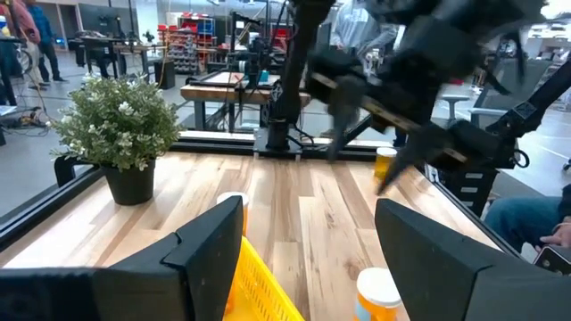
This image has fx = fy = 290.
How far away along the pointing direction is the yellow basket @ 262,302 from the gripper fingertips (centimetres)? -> Close to 13.6 cm.
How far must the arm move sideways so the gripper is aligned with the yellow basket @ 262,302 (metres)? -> Maybe 0.036 m to the left.
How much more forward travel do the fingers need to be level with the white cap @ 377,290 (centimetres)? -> Approximately 12.0 cm.
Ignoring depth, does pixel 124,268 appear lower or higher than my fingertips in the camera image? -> Pixel 124,268 is lower in the camera image.
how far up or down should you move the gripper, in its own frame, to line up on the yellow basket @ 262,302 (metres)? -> Go 0.184 m down.
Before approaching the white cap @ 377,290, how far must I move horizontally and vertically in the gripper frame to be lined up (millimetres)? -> Move the gripper 76 mm to the right and 152 mm down.
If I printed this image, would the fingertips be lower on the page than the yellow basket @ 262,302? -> No.
